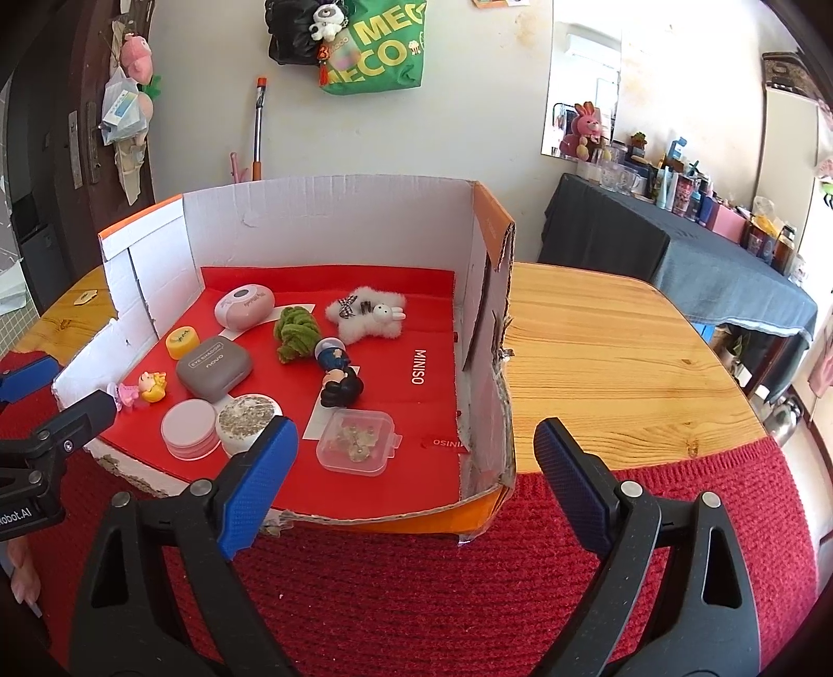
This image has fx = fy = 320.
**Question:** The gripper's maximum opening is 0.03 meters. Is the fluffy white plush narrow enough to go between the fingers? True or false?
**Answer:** false

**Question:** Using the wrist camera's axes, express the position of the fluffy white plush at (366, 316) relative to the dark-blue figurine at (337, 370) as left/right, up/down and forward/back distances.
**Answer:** right: 0.009 meters, up: 0.033 meters and forward: 0.054 meters

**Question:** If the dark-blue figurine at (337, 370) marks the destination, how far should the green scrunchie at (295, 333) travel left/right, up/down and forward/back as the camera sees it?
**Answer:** right: 0.033 meters, down: 0.021 meters and back: 0.022 meters

